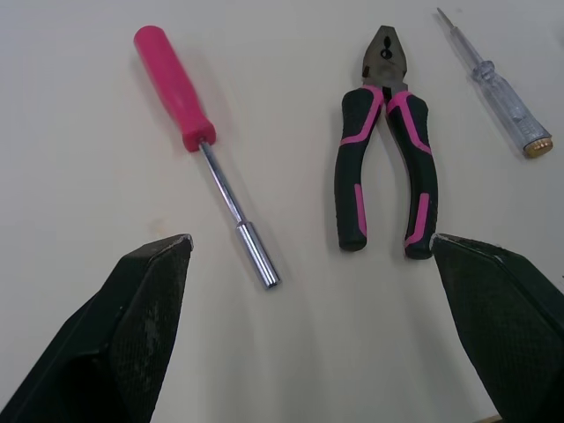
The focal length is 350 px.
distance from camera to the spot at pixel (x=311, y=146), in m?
0.195 metres
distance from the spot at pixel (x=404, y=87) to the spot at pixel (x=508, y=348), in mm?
167 millimetres
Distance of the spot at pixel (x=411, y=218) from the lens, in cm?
17.0 centimetres
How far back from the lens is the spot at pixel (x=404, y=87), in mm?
200 millimetres
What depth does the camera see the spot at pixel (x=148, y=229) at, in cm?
17.3 centimetres
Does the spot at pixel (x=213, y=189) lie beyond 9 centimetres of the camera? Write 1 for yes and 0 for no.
1
